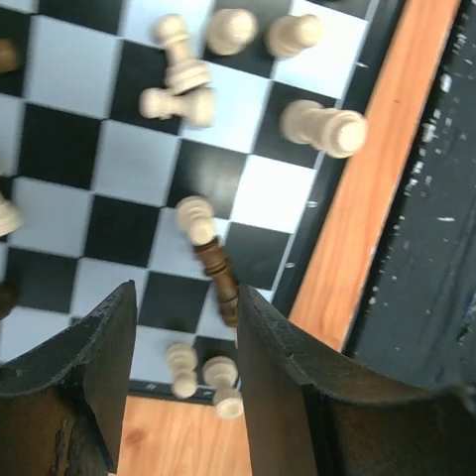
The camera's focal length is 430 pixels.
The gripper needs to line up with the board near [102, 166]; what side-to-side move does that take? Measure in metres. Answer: 0.036 m left
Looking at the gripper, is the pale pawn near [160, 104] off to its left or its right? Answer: Left
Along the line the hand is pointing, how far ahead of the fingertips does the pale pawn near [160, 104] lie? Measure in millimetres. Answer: 66 mm
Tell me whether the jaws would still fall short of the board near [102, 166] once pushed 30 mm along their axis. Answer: Yep
